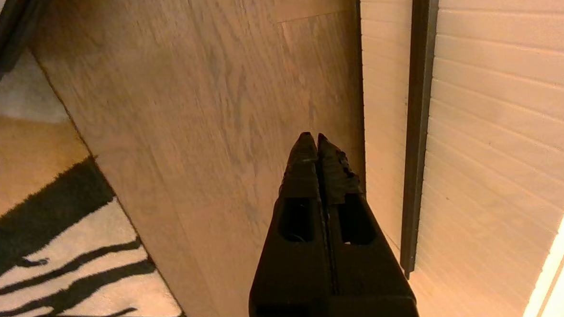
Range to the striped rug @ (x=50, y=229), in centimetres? I'd say 52.6 cm.
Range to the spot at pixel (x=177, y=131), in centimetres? I'd say 52.1 cm.
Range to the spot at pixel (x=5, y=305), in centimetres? I'd say 56.0 cm.
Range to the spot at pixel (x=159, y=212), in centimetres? I'd say 57.6 cm.
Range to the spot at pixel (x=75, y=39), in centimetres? I'd say 42.9 cm.
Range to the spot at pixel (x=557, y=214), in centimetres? I'd say 22.1 cm.
